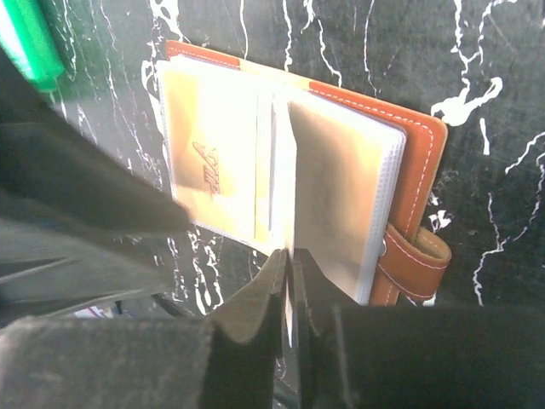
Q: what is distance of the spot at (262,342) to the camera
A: Around 7 centimeters.
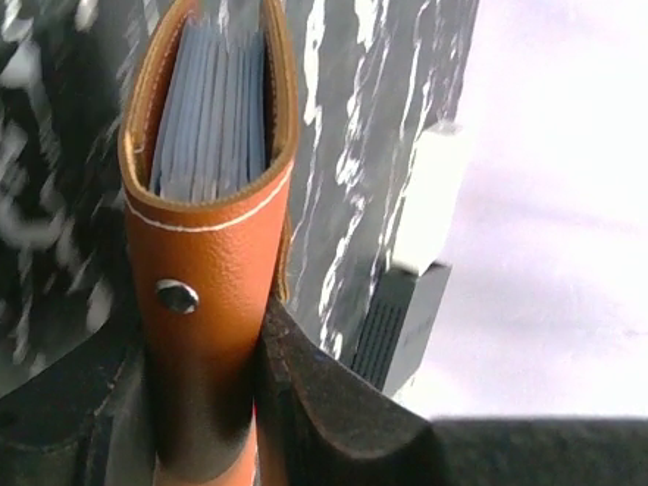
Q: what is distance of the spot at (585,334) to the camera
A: Around 62 centimeters.
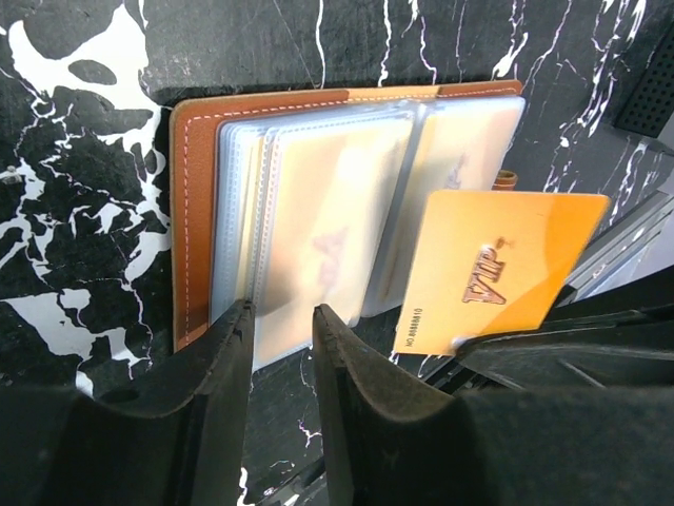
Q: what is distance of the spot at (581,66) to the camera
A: Around 25 centimeters.
